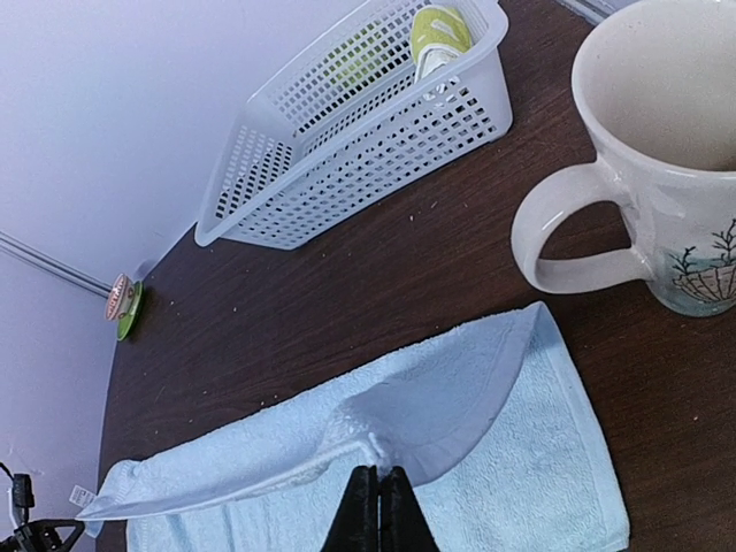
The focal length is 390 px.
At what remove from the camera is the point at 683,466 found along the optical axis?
137mm

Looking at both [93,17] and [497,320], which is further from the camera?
[93,17]

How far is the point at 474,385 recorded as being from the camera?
214mm

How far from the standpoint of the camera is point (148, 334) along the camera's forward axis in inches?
26.40

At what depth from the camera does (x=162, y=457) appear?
1.399 ft

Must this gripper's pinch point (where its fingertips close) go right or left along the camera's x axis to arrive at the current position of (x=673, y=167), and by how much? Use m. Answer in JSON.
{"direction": "right", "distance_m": 0.077}

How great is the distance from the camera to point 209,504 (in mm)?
331

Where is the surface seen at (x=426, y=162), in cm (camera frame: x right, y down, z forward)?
(4.4, -9.3, 31.7)

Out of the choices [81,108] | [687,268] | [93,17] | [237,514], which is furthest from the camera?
[81,108]

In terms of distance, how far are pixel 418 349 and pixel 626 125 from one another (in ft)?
0.63

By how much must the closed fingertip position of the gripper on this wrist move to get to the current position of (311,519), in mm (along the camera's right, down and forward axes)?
(-51, 139, 171)

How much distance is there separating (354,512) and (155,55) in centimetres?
64.9

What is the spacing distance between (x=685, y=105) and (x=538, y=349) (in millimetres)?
158

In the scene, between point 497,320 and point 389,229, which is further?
point 389,229

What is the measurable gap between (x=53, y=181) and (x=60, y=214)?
0.332ft

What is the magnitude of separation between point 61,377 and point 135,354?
274 mm

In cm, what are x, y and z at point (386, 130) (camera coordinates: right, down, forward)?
(1.0, -10.3, 26.9)

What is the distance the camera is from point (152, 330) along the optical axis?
2.182 ft

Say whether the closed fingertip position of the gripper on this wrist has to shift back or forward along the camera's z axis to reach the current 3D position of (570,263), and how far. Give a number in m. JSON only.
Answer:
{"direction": "forward", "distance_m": 0.059}

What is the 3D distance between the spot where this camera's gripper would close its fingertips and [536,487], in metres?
0.14

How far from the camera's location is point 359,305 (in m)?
0.33

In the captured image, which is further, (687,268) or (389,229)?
(389,229)

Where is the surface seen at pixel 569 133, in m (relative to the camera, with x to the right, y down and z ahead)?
(0.152, -0.108, 0.263)

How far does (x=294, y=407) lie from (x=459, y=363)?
0.518ft

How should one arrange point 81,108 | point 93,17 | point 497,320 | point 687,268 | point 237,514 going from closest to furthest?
1. point 687,268
2. point 497,320
3. point 237,514
4. point 93,17
5. point 81,108

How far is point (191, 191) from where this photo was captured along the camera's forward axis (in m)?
0.70

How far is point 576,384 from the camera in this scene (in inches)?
7.65
